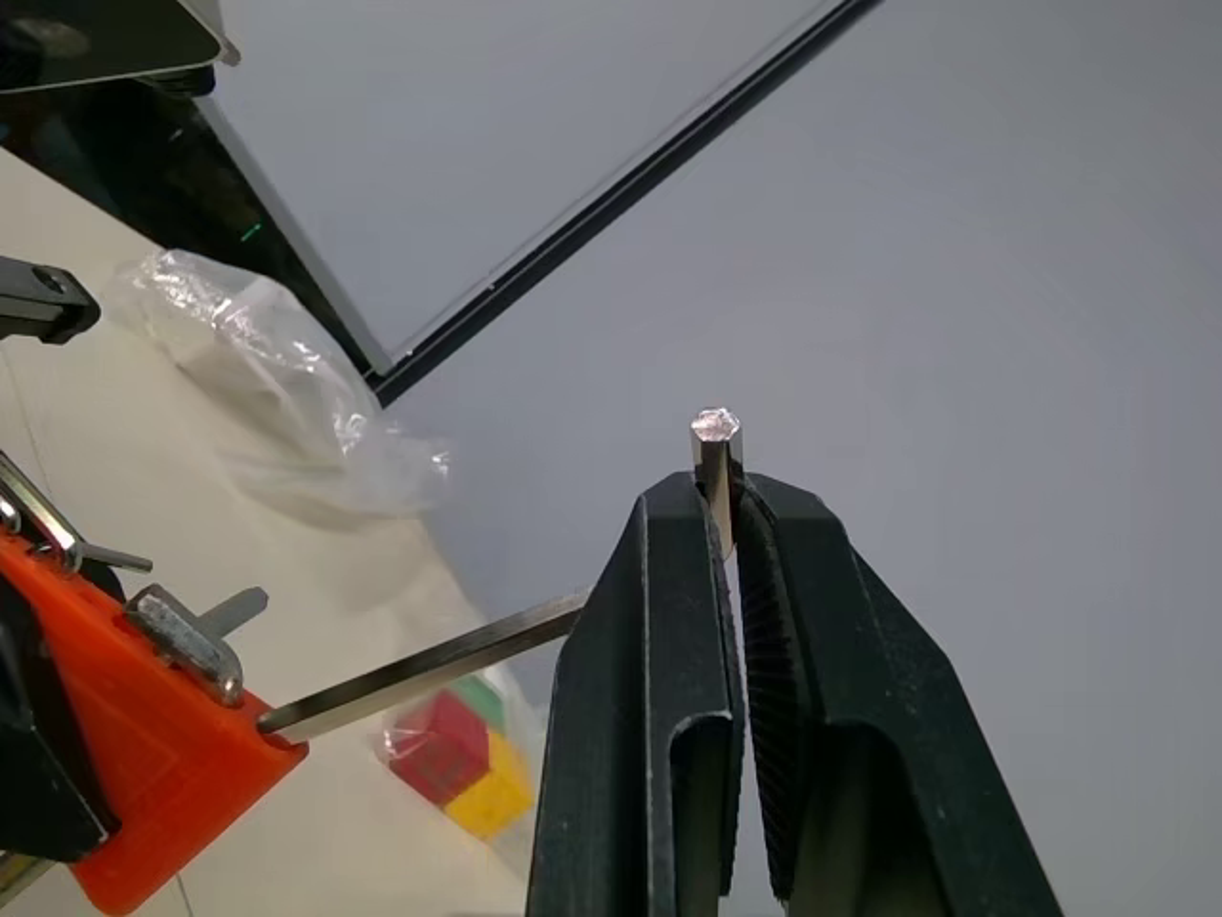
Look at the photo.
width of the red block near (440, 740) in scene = 4.9cm
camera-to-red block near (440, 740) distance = 38.3cm
